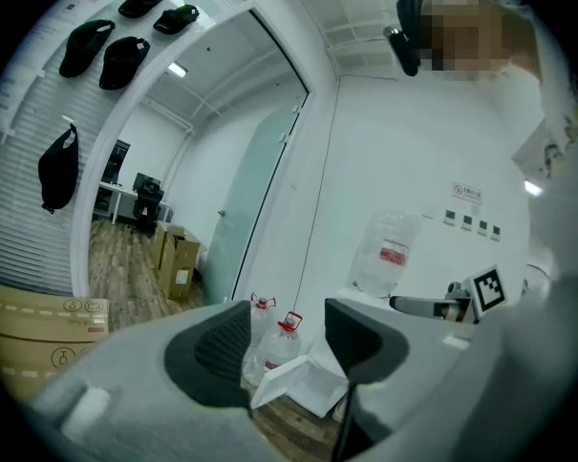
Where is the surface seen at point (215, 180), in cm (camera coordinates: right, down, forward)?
(-110.8, -75.5, 197.9)

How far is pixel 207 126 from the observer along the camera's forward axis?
9.593 feet

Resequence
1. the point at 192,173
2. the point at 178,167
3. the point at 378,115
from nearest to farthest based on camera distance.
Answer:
the point at 378,115 → the point at 192,173 → the point at 178,167

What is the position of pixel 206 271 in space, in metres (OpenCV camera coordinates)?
(-0.973, 0.480, 1.546)

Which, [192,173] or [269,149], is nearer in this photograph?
[269,149]

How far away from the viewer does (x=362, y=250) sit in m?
0.69

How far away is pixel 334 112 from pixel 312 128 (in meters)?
0.36

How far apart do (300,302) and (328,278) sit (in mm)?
280

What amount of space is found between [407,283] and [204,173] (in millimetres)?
2997

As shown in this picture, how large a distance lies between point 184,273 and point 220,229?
59.7cm

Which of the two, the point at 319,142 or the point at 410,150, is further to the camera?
the point at 319,142

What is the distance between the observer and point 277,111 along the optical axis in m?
1.37

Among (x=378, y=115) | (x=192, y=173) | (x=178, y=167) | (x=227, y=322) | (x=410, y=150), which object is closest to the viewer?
(x=227, y=322)

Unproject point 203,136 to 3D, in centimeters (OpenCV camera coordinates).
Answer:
(-211.0, -229.8, 286.5)

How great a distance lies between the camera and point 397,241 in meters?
0.58

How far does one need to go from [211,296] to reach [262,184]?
45.94 inches

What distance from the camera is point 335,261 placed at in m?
0.94

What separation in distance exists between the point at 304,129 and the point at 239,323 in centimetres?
136.6

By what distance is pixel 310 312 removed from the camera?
948 millimetres

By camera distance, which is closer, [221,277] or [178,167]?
[221,277]

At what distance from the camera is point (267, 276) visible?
3.795 feet

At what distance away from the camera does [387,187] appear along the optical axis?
84.7 centimetres

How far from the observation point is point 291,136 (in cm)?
100.5
